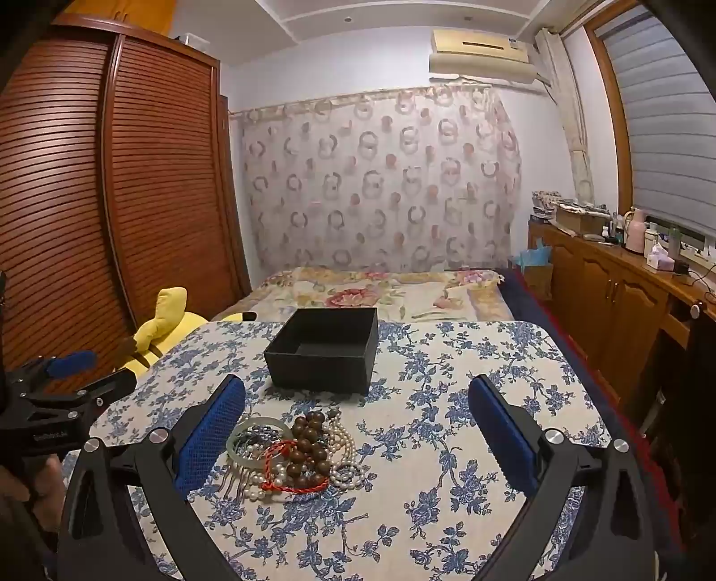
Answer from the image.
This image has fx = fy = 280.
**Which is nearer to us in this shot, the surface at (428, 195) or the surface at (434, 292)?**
the surface at (434, 292)

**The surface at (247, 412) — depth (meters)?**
0.31 metres

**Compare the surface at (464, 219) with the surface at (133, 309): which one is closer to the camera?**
the surface at (133, 309)

